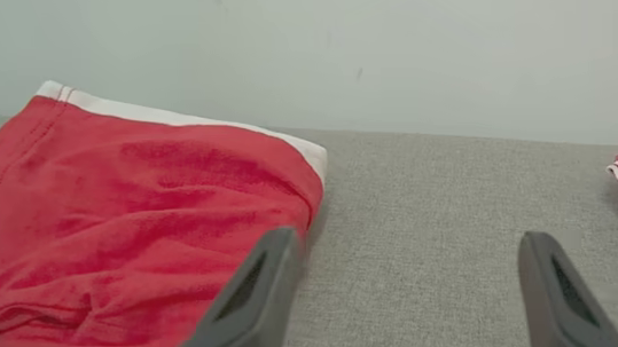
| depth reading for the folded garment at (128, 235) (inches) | 9.8 |
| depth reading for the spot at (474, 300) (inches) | 9.7 |
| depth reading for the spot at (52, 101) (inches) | 12.6 |
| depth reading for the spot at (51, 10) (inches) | 26.4 |
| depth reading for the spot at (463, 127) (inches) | 23.0 |
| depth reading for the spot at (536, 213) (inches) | 11.6 |
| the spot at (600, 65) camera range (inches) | 19.9 |
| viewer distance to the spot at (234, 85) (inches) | 25.4 |
